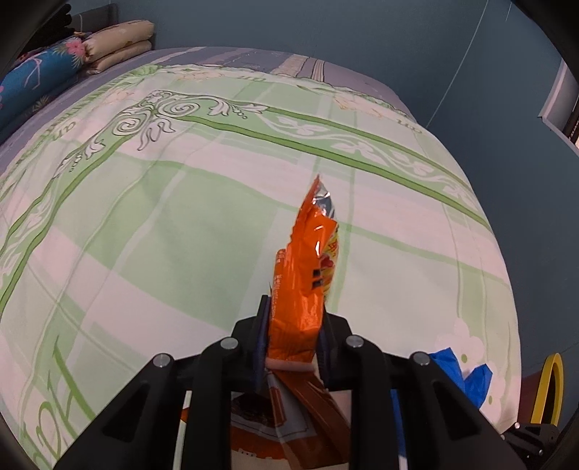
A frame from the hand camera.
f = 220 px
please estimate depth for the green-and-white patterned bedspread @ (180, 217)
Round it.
17 cm.

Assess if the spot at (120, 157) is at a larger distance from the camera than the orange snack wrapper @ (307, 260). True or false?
True.

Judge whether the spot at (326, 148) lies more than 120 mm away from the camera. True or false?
True.

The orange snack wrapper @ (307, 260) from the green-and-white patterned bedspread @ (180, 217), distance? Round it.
13 cm.

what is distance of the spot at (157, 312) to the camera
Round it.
12 cm.

